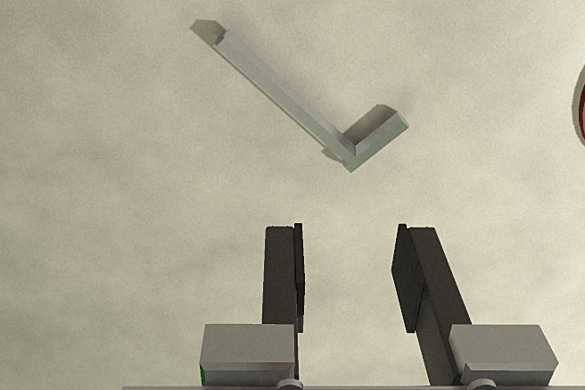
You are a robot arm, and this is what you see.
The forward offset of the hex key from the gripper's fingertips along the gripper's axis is 95 mm.
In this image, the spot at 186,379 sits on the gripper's left.
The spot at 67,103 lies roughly 151 mm from the fingertips.
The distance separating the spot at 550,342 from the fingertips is 255 mm.
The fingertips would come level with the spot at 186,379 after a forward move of 108 mm.
